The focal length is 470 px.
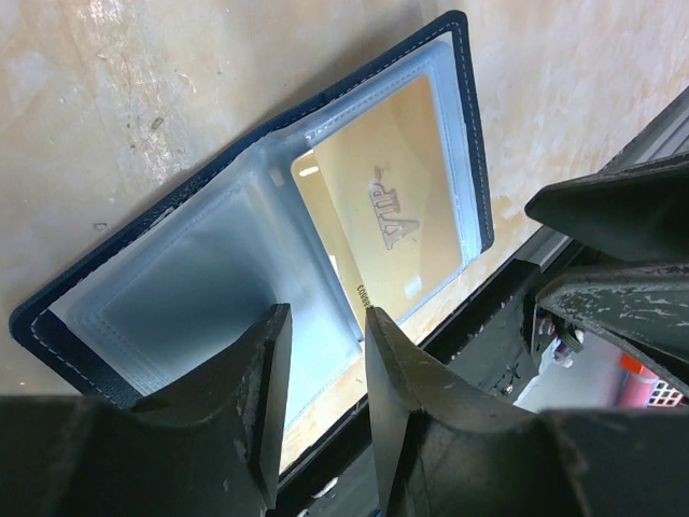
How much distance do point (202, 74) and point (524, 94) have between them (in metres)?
0.178

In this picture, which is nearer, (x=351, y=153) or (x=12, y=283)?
(x=12, y=283)

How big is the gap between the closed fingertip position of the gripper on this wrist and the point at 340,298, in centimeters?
1.5

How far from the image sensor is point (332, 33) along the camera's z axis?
0.460ft

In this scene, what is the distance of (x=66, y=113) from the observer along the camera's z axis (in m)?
0.097

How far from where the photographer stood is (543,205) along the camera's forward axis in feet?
0.498

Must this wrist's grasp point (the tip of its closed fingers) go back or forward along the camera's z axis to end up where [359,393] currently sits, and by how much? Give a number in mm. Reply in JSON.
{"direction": "forward", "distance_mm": 69}

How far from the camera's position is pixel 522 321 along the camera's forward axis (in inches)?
13.21

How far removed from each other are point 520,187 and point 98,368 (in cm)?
23.4

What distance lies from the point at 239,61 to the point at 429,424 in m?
0.103

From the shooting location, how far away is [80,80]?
0.317 ft

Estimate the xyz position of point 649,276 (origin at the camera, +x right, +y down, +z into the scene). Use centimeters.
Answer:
(7.6, 0.4, 11.9)

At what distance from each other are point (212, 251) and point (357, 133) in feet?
0.180

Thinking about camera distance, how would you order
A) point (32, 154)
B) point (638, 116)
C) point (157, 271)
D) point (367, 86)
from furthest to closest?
point (638, 116)
point (367, 86)
point (157, 271)
point (32, 154)

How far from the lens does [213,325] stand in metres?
0.134

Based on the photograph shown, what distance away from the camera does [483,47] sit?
0.199m

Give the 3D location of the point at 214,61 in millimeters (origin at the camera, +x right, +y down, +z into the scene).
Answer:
(-33, -50, 117)

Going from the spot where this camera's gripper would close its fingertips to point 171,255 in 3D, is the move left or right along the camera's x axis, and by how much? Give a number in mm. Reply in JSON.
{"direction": "left", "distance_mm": 38}

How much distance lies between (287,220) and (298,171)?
1.5 centimetres

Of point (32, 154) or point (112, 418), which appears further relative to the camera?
point (32, 154)

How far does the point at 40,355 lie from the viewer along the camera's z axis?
0.338 ft

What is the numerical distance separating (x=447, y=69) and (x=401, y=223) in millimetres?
52

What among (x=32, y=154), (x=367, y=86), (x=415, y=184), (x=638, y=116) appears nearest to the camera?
(x=32, y=154)

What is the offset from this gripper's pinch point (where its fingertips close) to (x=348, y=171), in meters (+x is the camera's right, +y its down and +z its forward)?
(0.008, -0.046, -0.007)

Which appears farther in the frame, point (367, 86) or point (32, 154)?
point (367, 86)

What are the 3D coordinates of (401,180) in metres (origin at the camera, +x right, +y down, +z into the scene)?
(0.019, -0.026, 0.157)

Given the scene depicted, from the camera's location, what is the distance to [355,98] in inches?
5.31
